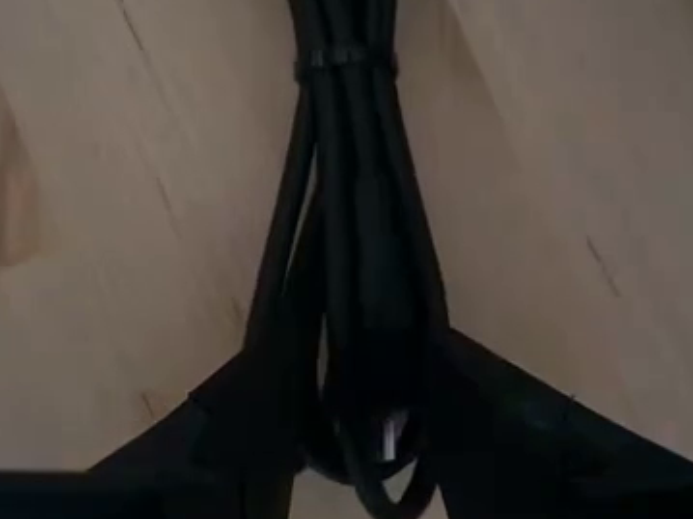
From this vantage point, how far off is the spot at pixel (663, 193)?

0.148 m

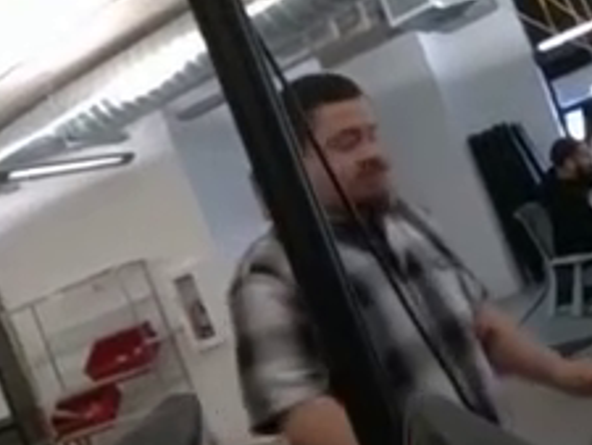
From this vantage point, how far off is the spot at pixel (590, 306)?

4.857 m

